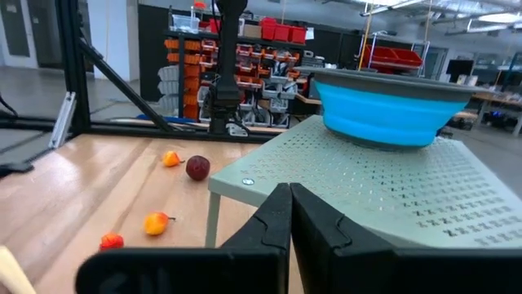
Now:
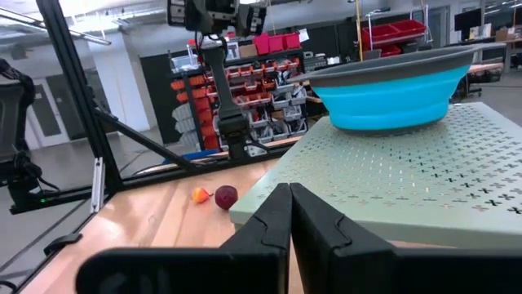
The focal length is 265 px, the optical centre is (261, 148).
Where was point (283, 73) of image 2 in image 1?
[280, 64]
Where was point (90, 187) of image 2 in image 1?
[53, 120]
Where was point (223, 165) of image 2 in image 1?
[201, 136]
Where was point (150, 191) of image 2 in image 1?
[118, 142]
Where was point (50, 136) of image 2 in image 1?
[16, 56]
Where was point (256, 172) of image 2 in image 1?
[232, 152]
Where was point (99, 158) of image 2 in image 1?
[72, 93]
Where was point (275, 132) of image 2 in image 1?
[256, 119]
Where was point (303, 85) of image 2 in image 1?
[296, 81]
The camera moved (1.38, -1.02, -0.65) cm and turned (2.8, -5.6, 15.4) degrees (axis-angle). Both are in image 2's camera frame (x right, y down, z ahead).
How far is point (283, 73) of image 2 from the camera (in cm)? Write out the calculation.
In image 1: (280, 64)
Lens distortion: small
Corrected for the turn = (280, 64) rotated by (-2.8, 5.6, -15.4) degrees = (284, 72)
Shift in x = 284 - 283 = 1 px, too small to triangulate
Depth by eye ≈ 230.3 cm
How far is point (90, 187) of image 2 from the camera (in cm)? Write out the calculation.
In image 1: (53, 120)
Lens distortion: small
Corrected for the turn = (53, 120) rotated by (-2.8, 5.6, -15.4) degrees = (93, 183)
Shift in y = 183 - 187 = -4 px, too small to triangulate
Depth by eye ≈ 75.5 cm
